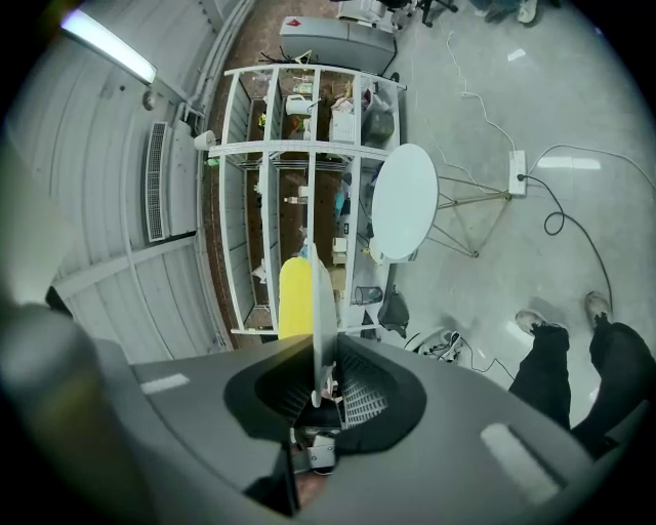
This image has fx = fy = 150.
(1) Can you measure the shelves at 268,205 to the spot at pixel 243,273?
Solution: 0.99 meters
(2) Depth to the spot at pixel 232,300, please.
Solution: 2.17 meters
(3) Is the spot at pixel 320,154 further away from the camera than the shelves at 268,205?
Solution: yes
(4) What's the extra depth of the spot at pixel 386,294 beyond the spot at pixel 398,152?
Solution: 1.24 meters
(5) How far is the spot at pixel 243,273 from me, looking through this camera?
Solution: 1.81 meters
